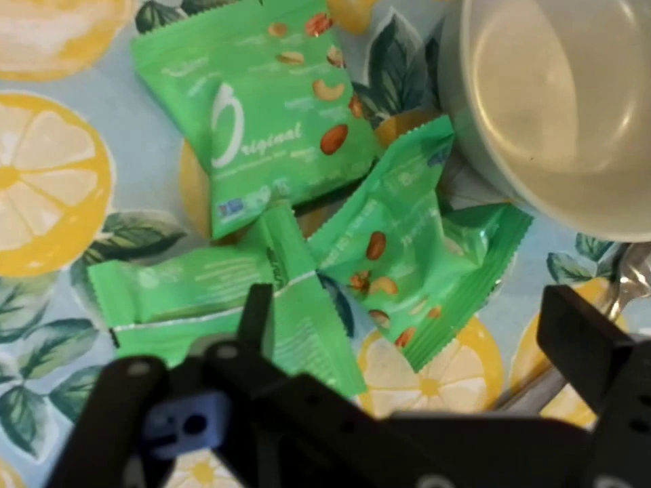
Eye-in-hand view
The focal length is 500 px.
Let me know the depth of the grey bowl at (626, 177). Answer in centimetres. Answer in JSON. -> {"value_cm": 24.3}
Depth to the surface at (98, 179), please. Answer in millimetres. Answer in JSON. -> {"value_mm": 212}
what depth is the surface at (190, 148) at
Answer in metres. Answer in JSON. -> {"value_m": 0.218}
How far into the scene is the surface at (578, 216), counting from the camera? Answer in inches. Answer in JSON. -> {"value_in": 7.9}
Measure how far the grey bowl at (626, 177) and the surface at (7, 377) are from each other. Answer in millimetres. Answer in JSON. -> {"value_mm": 298}
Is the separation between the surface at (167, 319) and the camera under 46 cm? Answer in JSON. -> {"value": true}
